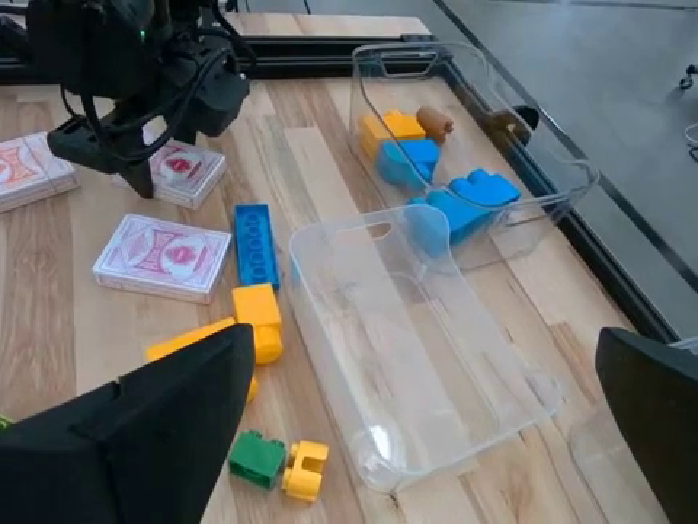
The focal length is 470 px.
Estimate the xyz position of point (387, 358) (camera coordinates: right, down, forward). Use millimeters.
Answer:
(33, 82, 399)

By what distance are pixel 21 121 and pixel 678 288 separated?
207.7cm

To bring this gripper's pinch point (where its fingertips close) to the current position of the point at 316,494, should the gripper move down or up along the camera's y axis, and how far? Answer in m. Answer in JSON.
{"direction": "down", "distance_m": 0.130}

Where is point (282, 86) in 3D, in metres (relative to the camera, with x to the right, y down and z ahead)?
(-0.086, -0.230, 0.630)

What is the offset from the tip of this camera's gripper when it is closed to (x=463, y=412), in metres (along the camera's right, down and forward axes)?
(0.074, 0.103, 0.271)

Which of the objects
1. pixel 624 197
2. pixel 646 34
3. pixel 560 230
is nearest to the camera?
pixel 560 230

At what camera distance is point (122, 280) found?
394 millimetres

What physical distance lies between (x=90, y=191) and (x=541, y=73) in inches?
112.09

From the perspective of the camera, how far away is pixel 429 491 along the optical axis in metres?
0.34

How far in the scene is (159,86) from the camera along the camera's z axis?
0.38m

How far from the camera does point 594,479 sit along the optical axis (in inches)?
14.10

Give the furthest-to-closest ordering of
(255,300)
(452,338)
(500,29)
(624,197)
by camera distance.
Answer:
(500,29) > (624,197) > (452,338) > (255,300)

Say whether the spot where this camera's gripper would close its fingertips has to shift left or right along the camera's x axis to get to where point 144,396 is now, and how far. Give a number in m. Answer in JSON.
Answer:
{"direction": "left", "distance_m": 0.049}

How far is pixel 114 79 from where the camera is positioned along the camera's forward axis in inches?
12.28

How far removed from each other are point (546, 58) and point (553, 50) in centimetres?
17.7

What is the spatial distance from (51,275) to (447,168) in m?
0.42

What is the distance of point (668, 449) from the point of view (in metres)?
0.08

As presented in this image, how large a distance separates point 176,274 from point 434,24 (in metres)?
2.95

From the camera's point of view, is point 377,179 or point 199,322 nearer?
point 199,322

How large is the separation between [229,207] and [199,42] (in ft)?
0.49

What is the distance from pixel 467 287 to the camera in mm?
427

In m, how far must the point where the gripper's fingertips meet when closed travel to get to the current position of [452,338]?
0.33

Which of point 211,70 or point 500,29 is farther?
point 500,29

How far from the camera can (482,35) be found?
2.89 metres

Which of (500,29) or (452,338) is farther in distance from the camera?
(500,29)

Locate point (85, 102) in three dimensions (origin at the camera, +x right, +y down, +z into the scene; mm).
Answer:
(-171, -104, 321)

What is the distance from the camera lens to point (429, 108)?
59.7cm
